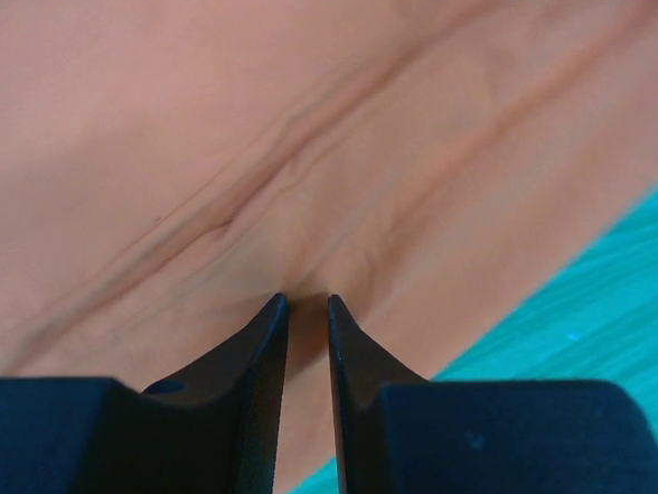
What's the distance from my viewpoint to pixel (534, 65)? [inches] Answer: roughly 6 inches
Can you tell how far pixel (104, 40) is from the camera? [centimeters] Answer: roughly 12 centimeters
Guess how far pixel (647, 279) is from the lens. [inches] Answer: roughly 7 inches
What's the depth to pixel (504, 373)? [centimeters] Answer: roughly 18 centimeters
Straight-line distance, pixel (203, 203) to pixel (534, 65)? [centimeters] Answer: roughly 12 centimeters
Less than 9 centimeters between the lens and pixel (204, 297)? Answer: no
